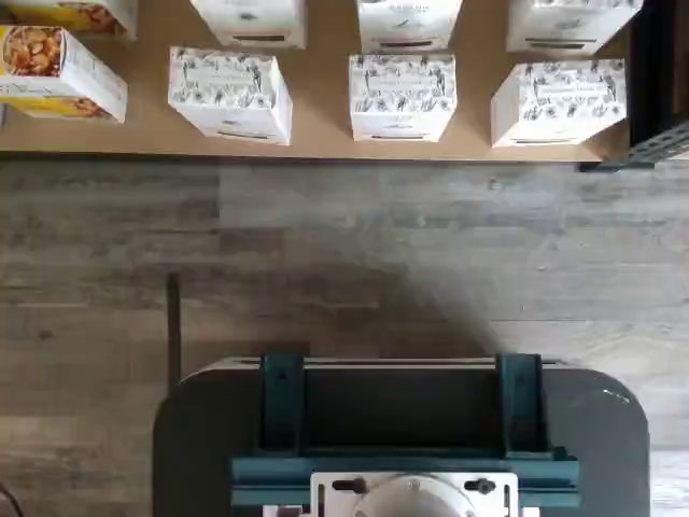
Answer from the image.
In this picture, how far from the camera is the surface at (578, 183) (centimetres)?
About 98.6 cm.
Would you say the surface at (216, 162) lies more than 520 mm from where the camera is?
Yes.
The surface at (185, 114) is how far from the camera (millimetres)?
About 803 mm.
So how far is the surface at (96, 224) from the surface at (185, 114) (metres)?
About 0.303 m.
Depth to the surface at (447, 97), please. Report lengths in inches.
About 29.1 in.
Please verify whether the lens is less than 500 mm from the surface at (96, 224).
No.
